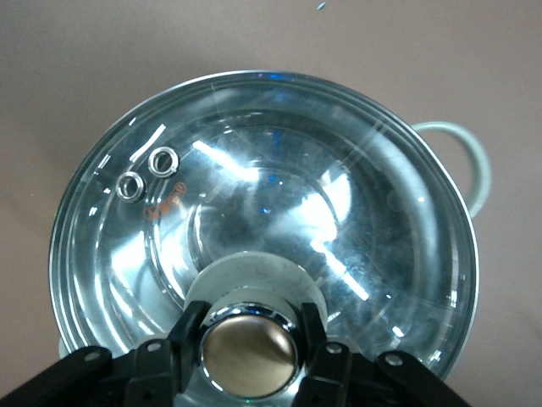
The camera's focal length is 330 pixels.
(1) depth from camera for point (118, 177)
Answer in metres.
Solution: 0.188 m
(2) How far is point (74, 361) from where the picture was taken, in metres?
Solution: 0.104 m
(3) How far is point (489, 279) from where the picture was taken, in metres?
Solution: 0.330 m
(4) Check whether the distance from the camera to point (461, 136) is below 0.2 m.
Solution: No
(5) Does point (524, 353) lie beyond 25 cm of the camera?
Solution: Yes
